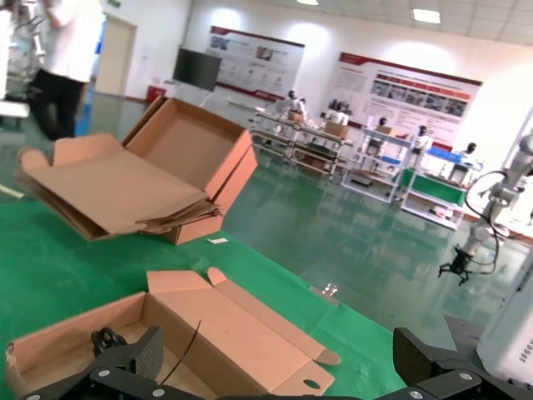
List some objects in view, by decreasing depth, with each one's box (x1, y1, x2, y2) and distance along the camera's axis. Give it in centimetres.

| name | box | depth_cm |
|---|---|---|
| red box | [146, 85, 167, 104] | 662.5 |
| wall poster | [207, 27, 305, 102] | 658.4 |
| black monitor | [173, 49, 222, 92] | 628.7 |
| open cardboard box | [288, 112, 305, 124] | 590.2 |
| metal shelf rack | [251, 112, 352, 180] | 587.1 |
| wall poster | [327, 53, 482, 150] | 551.3 |
| metal shelf rack | [341, 128, 416, 203] | 547.2 |
| open cardboard box | [324, 121, 349, 139] | 528.9 |
| open cardboard box | [376, 126, 398, 137] | 507.7 |
| metal shelf rack | [401, 152, 467, 231] | 451.8 |
| open cardboard box | [17, 98, 257, 240] | 77.4 |
| flat cardboard sheet | [22, 140, 207, 234] | 61.1 |
| open cardboard box | [6, 268, 340, 400] | 46.6 |
| black coiled cable | [91, 327, 128, 358] | 40.8 |

